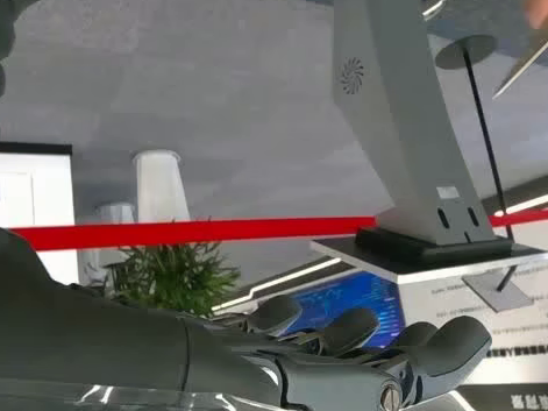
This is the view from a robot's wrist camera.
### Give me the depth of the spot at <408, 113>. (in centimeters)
The camera is 102.9 cm from the spot at <408, 113>.

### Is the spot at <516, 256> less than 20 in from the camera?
no

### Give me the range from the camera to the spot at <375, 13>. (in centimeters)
About 107.3 cm from the camera.

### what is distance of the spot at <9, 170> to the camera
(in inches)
It's about 84.9 in away.

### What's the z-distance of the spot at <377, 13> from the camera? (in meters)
1.075 m.

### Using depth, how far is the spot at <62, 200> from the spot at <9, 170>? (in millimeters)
I'd say 224 mm.

